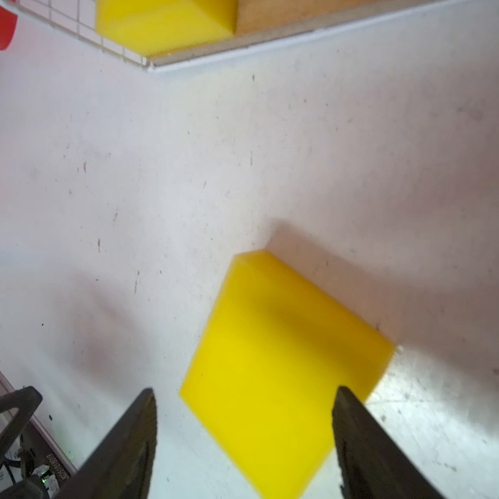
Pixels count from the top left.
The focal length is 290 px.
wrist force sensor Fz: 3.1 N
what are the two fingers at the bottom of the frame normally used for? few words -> gripping and holding objects
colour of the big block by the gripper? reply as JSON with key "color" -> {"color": "yellow"}
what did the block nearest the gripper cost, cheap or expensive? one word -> Unknown
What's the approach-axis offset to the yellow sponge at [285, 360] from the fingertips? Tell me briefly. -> 2.1cm in the pointing direction.
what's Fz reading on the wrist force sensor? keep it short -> 3.1 N
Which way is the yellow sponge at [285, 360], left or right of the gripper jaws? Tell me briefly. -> The answer is right.
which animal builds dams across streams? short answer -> the beaver
